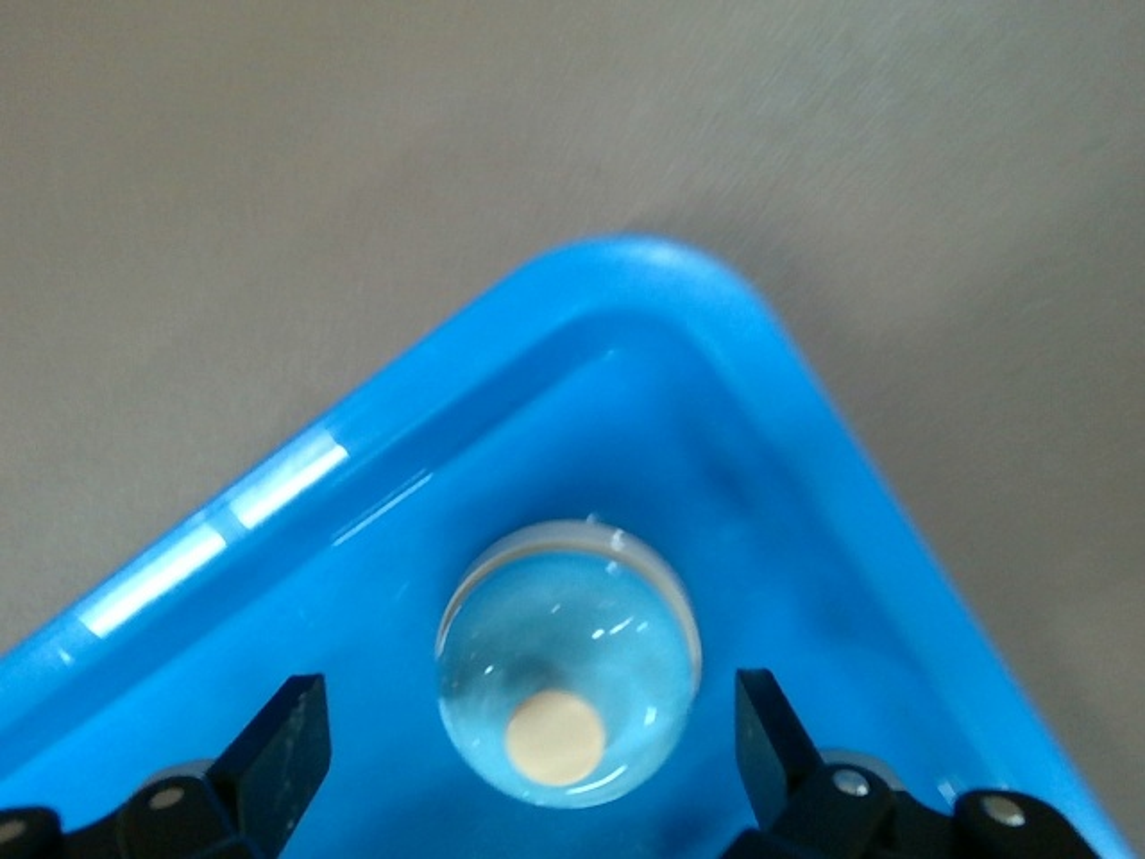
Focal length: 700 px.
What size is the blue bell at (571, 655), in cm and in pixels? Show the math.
Actual span ≈ 6.3 cm
Edges: (503, 792), (631, 536)
Apparent span = √((631 - 503)² + (792 - 536)²) = 286 px
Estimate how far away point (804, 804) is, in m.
0.100
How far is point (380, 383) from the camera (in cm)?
14.1
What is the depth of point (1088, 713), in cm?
17.8
